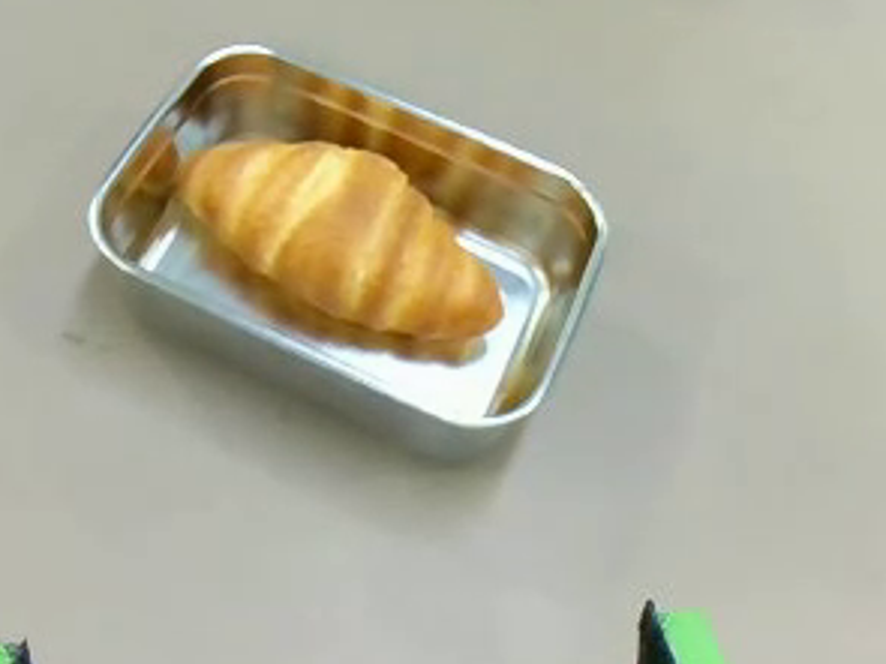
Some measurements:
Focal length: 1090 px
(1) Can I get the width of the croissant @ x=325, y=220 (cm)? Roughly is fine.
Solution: 7 cm
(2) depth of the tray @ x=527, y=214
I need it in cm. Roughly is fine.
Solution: 45 cm
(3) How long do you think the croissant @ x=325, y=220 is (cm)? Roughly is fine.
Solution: 14 cm
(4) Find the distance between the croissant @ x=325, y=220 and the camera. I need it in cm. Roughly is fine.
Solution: 43 cm
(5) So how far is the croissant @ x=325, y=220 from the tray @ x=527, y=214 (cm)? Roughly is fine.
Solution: 9 cm
